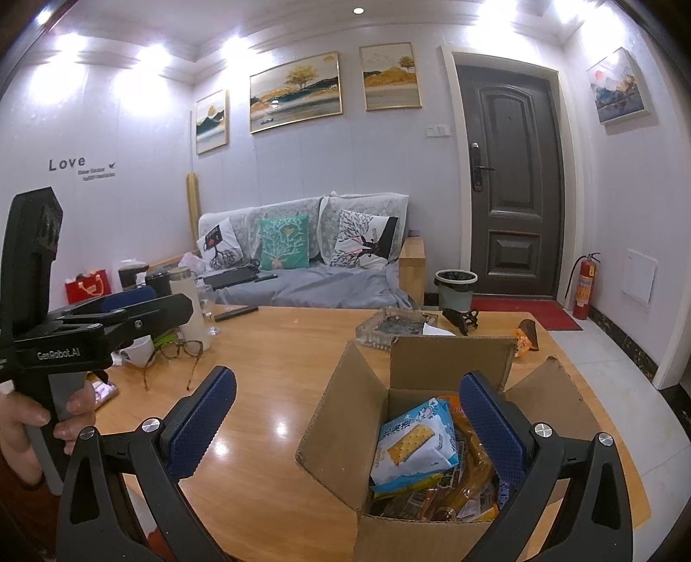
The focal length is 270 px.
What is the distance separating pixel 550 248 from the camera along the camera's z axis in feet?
5.604

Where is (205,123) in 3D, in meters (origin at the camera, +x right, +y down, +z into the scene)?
(-1.292, -1.594, 1.844)

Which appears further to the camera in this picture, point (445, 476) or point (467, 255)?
point (467, 255)

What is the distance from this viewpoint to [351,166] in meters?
1.735

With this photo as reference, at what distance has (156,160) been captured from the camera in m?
1.621

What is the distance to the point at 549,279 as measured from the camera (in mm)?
1790

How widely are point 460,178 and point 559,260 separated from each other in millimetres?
1152

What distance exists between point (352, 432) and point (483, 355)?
143 mm

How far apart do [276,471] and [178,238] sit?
2367 millimetres

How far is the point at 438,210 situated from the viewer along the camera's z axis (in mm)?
1694

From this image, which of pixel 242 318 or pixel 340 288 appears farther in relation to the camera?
pixel 340 288

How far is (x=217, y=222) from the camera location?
2011 millimetres

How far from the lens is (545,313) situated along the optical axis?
63.39 inches

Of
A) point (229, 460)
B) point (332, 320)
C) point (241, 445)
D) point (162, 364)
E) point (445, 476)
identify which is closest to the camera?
point (445, 476)

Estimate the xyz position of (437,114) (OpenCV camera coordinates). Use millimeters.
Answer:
(649, -1255, 1455)

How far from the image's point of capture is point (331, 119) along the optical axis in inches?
64.74

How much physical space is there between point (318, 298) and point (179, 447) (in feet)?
3.983

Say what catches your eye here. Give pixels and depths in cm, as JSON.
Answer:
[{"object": "wooden table", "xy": [277, 368], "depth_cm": 51.6}, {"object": "open cardboard box", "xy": [346, 424], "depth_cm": 19.0}]
